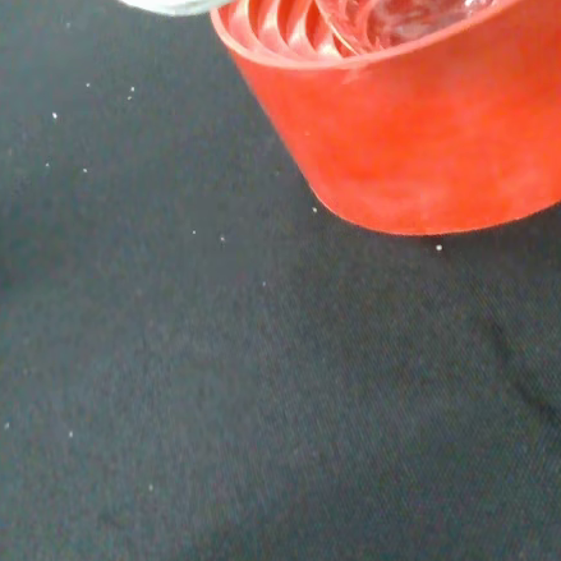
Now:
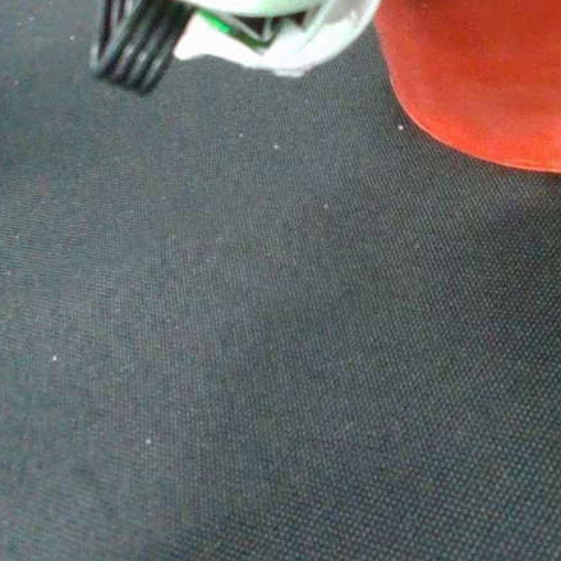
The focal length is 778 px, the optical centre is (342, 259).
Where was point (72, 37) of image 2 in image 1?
[47, 164]
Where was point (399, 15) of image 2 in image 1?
[292, 139]
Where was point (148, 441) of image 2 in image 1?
[151, 487]
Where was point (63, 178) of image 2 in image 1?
[57, 287]
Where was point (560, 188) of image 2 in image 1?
[434, 247]
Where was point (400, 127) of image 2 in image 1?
[315, 211]
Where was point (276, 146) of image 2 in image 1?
[222, 238]
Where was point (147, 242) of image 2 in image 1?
[130, 331]
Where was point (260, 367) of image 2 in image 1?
[227, 417]
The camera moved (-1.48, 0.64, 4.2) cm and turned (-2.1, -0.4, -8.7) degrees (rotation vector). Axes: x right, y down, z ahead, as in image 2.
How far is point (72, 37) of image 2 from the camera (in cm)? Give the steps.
Same point in image 1: (47, 164)
Lens distortion: small
Without the rotation = (47, 164) rotated by (2.1, 0.4, 8.7) degrees = (71, 92)
Shift in y = 92 - 37 = 55 px
Pixels from centre = 92 - 259 = -167 px
Depth = (focal length * move down - pixels from centre * move ahead) / shift = (778 * 0.64 - (-167) * 4.2) / 55 = (497.92 - (-701.4)) / 55 = 1199.32 / 55 = 21.8 cm
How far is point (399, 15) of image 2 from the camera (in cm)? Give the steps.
Same point in image 1: (292, 139)
Lens distortion: small
Without the rotation = (292, 139) rotated by (2.1, 0.4, 8.7) degrees = (318, 104)
Shift in y = 104 - 15 = 89 px
Pixels from centre = 104 - 259 = -155 px
Depth = (focal length * move down - pixels from centre * move ahead) / shift = (778 * 0.64 - (-155) * 4.2) / 89 = (497.92 - (-651)) / 89 = 1148.92 / 89 = 12.9 cm
